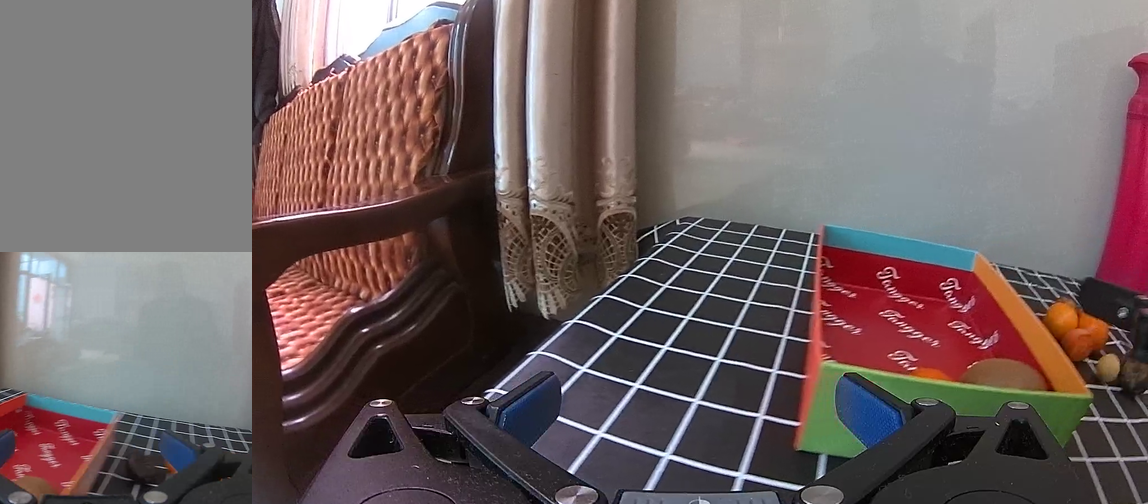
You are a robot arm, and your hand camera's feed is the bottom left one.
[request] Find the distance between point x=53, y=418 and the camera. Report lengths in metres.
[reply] ~0.373 metres.
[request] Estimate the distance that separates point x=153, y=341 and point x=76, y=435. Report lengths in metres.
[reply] ~0.284 metres.
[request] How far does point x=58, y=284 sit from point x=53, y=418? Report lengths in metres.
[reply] ~0.370 metres.
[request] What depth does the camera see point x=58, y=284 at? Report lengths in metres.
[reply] ~0.553 metres.
